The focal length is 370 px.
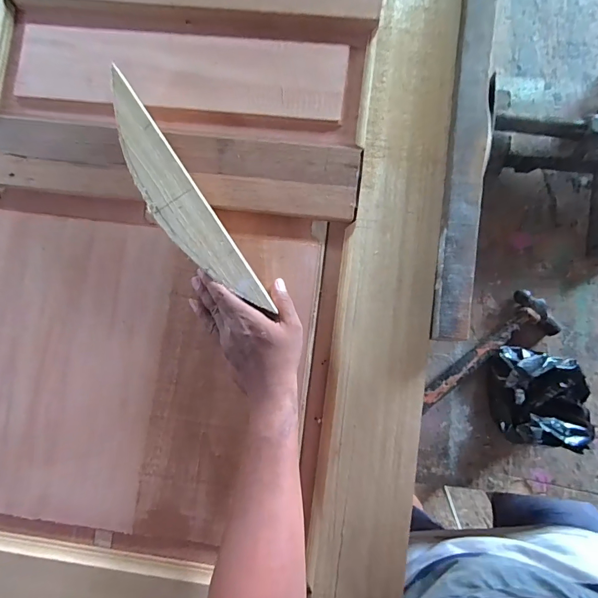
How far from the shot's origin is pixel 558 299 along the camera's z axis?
1.856 ft

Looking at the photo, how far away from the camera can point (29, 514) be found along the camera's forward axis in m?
0.470

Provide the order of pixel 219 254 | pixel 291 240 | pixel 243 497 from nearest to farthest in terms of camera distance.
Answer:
pixel 243 497, pixel 219 254, pixel 291 240

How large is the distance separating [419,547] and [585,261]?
19.80 inches

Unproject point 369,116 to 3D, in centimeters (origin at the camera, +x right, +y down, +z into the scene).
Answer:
(9.4, -24.7, 51.1)

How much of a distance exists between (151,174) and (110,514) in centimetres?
43.7

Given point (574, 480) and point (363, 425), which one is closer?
point (363, 425)

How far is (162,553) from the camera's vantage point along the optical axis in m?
0.472

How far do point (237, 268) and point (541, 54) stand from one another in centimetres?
61.0

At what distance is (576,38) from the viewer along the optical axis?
2.026ft

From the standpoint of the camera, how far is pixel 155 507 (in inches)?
18.70

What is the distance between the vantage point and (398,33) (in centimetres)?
51.8

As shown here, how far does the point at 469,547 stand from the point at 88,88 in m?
0.845

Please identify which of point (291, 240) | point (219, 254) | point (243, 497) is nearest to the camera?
point (243, 497)

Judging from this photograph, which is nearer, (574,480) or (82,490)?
(82,490)

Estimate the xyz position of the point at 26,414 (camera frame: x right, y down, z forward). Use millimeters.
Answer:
(-363, 154, 491)

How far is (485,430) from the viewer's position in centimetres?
54.6

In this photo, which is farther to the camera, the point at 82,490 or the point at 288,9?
the point at 288,9

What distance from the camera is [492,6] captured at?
0.492 metres

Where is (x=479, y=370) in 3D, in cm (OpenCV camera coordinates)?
(27.1, 10.7, 56.1)

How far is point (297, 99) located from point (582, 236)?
472 mm

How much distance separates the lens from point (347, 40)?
21.20 inches

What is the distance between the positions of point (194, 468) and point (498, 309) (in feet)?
1.605
